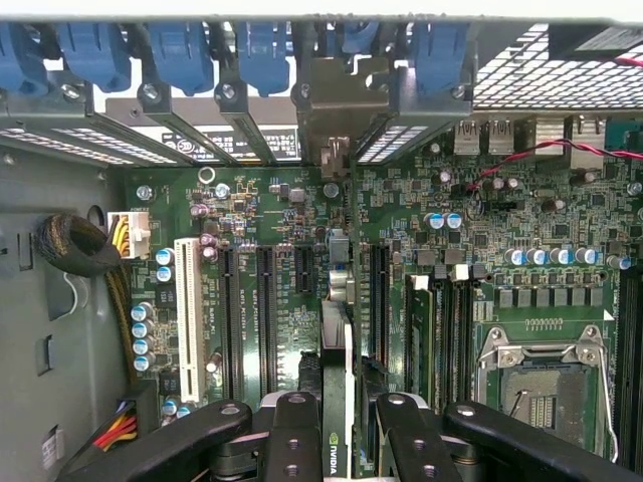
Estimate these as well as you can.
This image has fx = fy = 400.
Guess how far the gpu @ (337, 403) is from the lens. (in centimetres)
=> 12.7 cm
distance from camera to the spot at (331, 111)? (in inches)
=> 4.2 in
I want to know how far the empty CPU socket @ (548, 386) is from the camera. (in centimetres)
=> 22.6 cm
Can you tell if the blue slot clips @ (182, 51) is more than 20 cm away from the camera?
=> No
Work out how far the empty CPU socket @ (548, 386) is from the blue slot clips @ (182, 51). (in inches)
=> 9.7 in
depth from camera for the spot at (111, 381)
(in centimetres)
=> 20.5 cm
